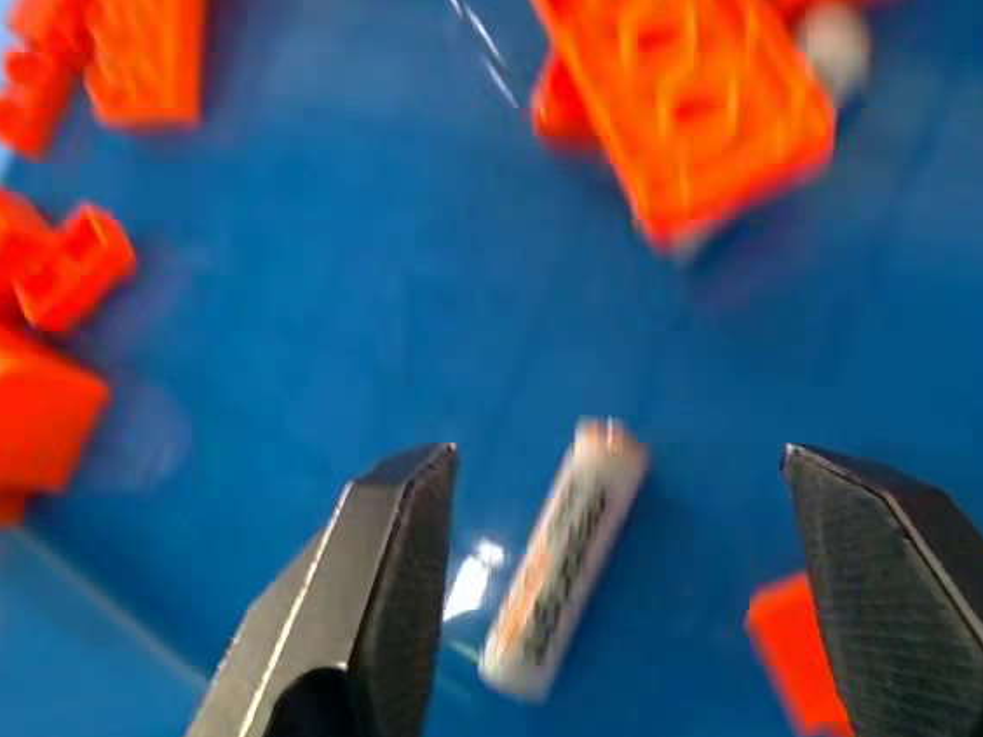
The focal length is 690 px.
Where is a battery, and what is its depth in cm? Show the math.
Position in the image: (602, 474)
Opposite edges: (528, 544), (599, 574)
Size in pixels = √((599 - 528)² + (574 - 544)²) = 77 px
Real size ≈ 1.5 cm
Distance from the camera = focal length × real size / size in pixels = 690 × 1.5 / 77 = 13.4 cm
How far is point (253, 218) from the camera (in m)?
0.195
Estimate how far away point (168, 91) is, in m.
0.206
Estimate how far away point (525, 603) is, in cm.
13.0
